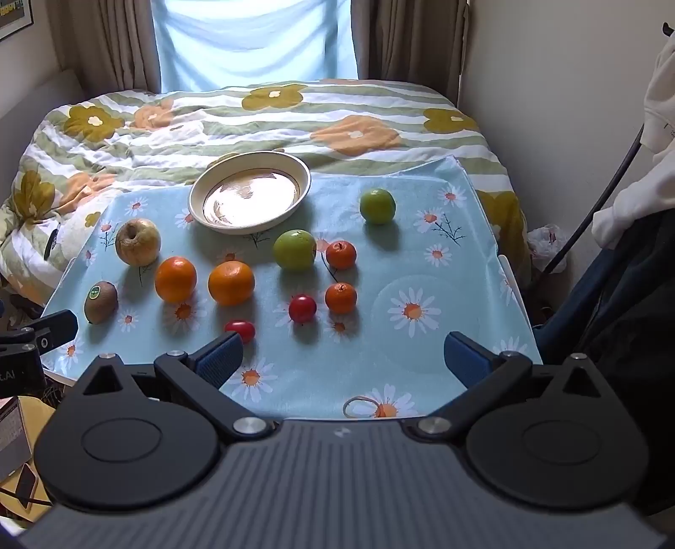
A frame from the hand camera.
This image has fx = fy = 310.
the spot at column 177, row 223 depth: 467 mm
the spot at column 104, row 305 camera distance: 339 mm
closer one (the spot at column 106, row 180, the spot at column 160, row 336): The spot at column 160, row 336
